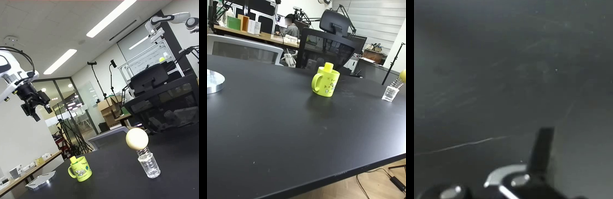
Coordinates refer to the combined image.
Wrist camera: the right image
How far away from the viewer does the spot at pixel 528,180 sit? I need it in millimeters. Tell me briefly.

The depth of the spot at pixel 528,180 is 116 millimeters.

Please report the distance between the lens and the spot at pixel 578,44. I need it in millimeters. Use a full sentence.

Looking through the camera, the spot at pixel 578,44 is about 536 millimeters away.

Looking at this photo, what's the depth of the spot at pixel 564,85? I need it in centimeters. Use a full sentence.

Looking through the camera, the spot at pixel 564,85 is about 57.4 centimeters away.

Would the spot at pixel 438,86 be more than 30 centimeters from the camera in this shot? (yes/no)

Yes.

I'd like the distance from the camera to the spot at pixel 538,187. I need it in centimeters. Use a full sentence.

The range from the camera to the spot at pixel 538,187 is 11.2 centimeters.

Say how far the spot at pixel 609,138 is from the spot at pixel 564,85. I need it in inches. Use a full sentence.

Taking depth into account, the spot at pixel 609,138 and the spot at pixel 564,85 are 4.7 inches apart.

